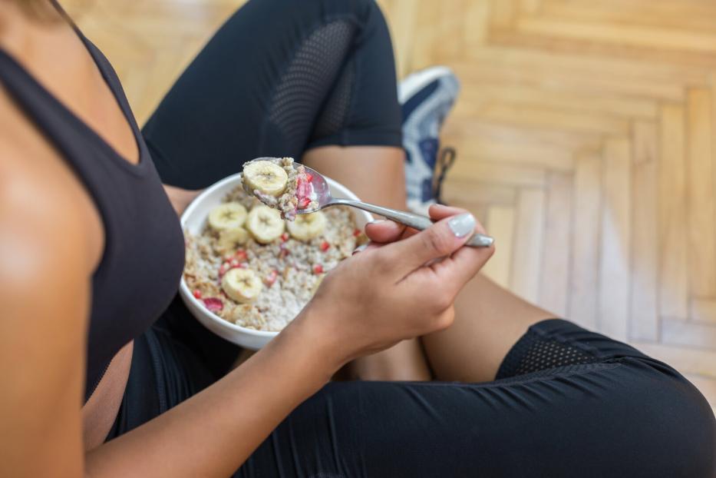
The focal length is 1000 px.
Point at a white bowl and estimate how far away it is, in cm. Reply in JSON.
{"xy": [197, 226], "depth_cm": 84.1}
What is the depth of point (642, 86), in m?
1.244
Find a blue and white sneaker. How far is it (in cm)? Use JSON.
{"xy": [425, 132], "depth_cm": 116.0}
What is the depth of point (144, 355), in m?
0.776
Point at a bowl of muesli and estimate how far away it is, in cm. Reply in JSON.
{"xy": [259, 259], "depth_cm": 83.7}
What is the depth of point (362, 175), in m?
0.889
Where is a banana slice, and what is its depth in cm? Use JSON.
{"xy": [265, 177], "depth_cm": 71.7}
